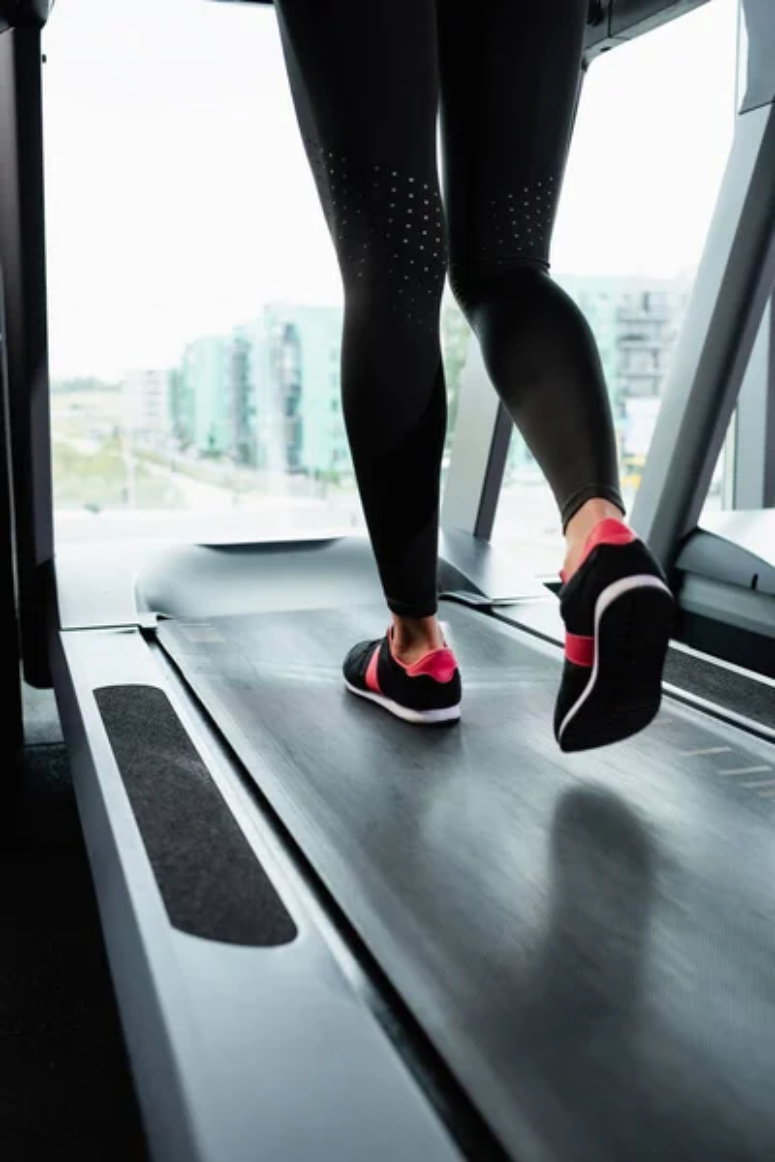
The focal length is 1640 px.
<question>open gripper how much for the black and pink sneaker at pixel x=613, y=642 in meters?</question>
<answer>about 0.10 meters</answer>
<question>Please give distance of the black and pink sneaker at pixel x=613, y=642 from the black plastic panel at pixel x=188, y=825. [meters]</question>
<answer>about 0.45 meters</answer>
<question>What does the black plastic panel at pixel x=188, y=825 measure across in meters?</question>
<answer>about 0.09 meters</answer>
<question>What's the depth of the black plastic panel at pixel x=188, y=825 in this frame in meters?</question>
<answer>about 1.59 meters</answer>
